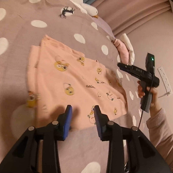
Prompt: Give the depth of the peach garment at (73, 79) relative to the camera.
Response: It's roughly 19.0 centimeters from the lens.

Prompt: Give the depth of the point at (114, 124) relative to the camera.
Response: It's roughly 7.5 centimeters from the lens.

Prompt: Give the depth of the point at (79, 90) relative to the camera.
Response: It's roughly 18.8 centimeters from the lens.

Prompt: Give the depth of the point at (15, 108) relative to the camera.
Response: It's roughly 9.0 centimeters from the lens.

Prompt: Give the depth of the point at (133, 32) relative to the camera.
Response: It's roughly 109.0 centimeters from the lens.

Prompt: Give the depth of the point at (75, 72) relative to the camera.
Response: It's roughly 21.2 centimeters from the lens.

